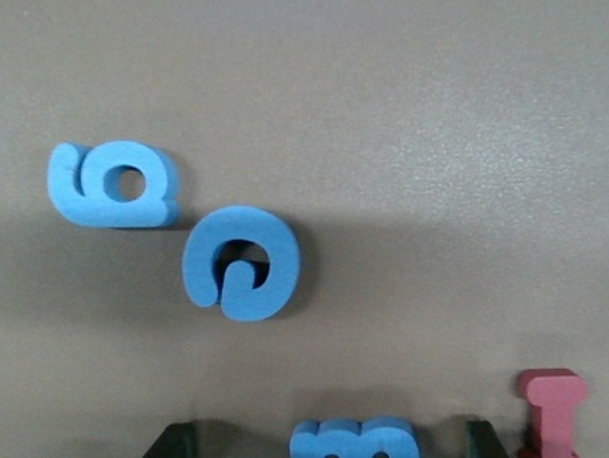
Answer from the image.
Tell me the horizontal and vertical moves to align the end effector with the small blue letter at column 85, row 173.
Left by 65 mm and up by 82 mm
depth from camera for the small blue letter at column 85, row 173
Around 138 mm
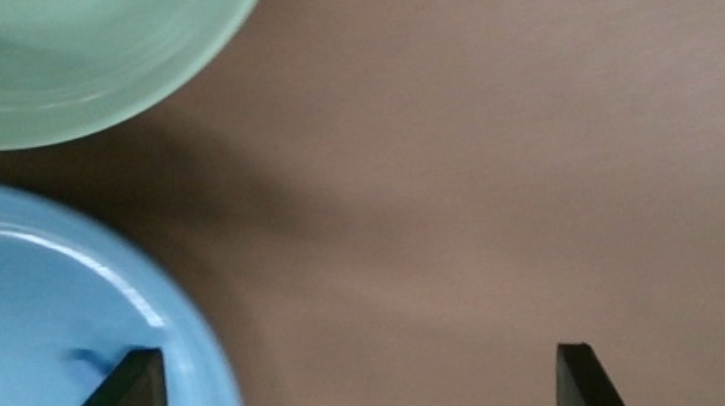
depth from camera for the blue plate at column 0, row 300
Around 239 mm
